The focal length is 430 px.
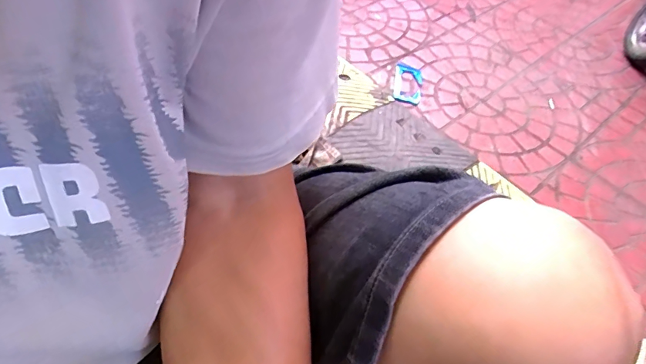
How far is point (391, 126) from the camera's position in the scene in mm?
968

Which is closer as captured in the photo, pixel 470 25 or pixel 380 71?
pixel 380 71

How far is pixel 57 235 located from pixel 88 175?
43 millimetres

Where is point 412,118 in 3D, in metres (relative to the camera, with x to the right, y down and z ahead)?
(0.210, -0.150, 1.009)

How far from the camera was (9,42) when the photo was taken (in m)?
0.162

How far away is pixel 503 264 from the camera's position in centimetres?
21.5

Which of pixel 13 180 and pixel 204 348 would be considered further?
pixel 204 348

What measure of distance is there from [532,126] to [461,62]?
0.259 metres

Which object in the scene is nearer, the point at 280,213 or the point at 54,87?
the point at 54,87

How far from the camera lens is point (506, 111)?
3.527ft

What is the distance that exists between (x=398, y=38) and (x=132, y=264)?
114.6 cm

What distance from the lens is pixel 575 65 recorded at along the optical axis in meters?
1.216

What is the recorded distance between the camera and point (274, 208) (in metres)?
0.280

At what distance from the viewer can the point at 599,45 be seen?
1434mm

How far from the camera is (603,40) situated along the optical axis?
1.450 metres

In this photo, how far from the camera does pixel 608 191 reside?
923 millimetres

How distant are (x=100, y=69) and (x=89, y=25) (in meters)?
0.016

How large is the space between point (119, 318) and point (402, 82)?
3.235 feet

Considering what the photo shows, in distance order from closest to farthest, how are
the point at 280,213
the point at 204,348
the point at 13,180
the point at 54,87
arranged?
the point at 54,87 → the point at 13,180 → the point at 204,348 → the point at 280,213

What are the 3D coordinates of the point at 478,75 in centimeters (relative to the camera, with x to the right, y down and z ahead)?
(41.6, -28.6, 114.7)

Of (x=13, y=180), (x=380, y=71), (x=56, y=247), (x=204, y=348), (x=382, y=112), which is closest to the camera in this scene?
(x=13, y=180)

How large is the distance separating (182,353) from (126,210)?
4.02 inches

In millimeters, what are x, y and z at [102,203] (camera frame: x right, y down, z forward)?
(-106, 10, 207)
